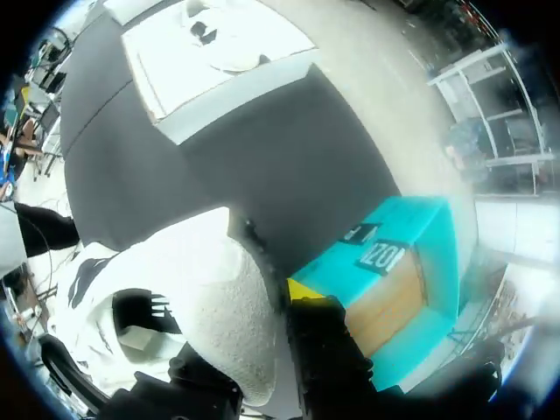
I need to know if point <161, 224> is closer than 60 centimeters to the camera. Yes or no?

yes

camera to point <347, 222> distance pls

33.5 centimeters

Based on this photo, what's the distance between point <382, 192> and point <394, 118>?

19.9 centimeters

